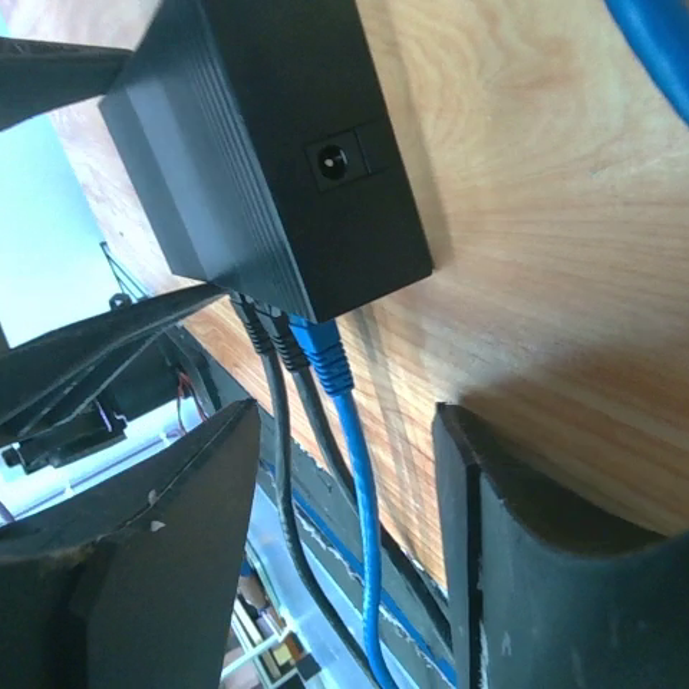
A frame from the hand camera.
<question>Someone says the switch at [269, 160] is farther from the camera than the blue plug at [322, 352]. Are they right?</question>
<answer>No.</answer>
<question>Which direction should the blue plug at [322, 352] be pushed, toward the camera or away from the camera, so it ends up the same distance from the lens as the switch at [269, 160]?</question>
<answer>Toward the camera.</answer>
